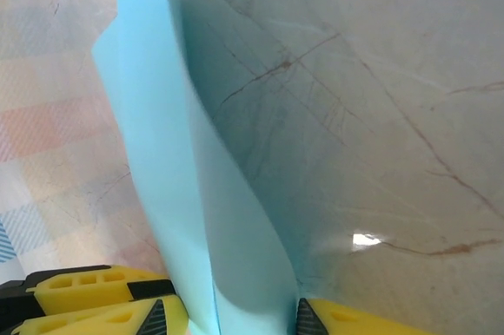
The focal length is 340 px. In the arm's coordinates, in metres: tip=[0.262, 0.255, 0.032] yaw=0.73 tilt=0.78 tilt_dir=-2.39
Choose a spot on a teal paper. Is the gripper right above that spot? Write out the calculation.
Teal paper: at (139, 51)
Spot straight below the gripper: (274, 281)
Error right in the picture: about -0.054 m
Error up in the picture: about 0.064 m
Picture right, in the arm's axes = (cos(yaw), sin(yaw)) = (cos(0.73), sin(0.73)) = (0.745, 0.667)
Picture up, in the arm's axes = (-sin(yaw), cos(yaw)) = (-0.667, 0.745)
Move = error right * picture right + error up * picture up = -0.054 * (0.745, 0.667) + 0.064 * (-0.667, 0.745) = (-0.083, 0.012) m
New position = tip + move = (0.262, 0.255) + (-0.083, 0.012) = (0.179, 0.267) m
Length of the move = sqrt((-0.083)^2 + 0.012^2) = 0.084 m
Lined up (within 0.02 m)? 0.084 >= 0.02, so no
